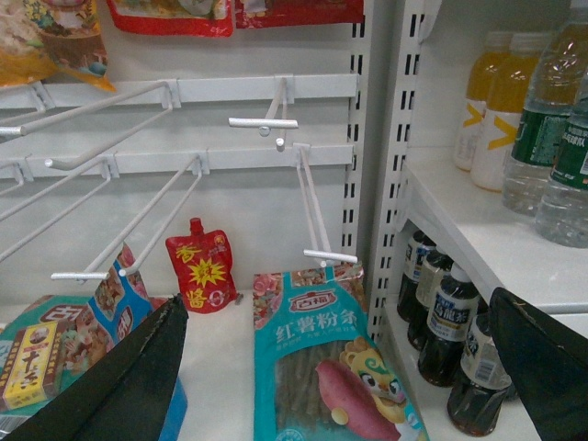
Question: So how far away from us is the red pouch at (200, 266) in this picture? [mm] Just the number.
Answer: 604

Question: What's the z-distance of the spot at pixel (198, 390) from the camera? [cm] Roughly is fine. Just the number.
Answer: 50

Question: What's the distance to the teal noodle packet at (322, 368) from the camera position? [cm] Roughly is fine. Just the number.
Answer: 47

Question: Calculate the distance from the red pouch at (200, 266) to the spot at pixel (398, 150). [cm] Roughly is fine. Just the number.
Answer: 37

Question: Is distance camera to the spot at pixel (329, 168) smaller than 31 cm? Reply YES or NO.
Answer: NO

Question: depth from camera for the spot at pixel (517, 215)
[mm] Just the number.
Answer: 422

